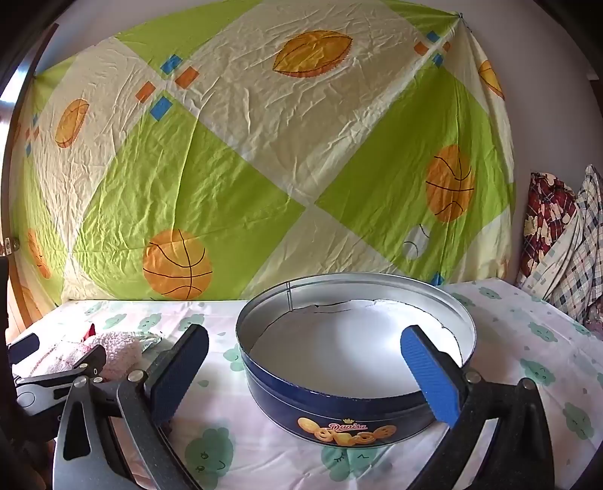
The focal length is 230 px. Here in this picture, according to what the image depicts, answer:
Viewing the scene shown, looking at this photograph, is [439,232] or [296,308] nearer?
[296,308]

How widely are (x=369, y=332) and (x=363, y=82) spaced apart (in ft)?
1.374

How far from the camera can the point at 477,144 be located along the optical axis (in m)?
0.360

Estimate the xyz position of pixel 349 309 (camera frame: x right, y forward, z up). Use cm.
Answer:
(7.5, 37.5, -8.3)

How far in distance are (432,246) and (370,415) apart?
393 millimetres

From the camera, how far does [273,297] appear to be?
33.1 cm

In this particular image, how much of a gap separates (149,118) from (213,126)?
140 mm

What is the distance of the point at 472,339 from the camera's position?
0.178m

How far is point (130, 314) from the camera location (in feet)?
1.210

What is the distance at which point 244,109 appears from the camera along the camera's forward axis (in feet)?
1.016

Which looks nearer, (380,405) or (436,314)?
(380,405)

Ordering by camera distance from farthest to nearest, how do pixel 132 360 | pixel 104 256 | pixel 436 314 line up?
pixel 104 256
pixel 436 314
pixel 132 360

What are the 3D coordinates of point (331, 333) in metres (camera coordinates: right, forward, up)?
(0.038, 0.316, -0.104)

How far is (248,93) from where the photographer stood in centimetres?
30.2

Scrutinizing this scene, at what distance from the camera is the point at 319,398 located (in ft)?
0.442

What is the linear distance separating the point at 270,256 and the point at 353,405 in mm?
315

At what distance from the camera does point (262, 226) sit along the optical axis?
0.380m
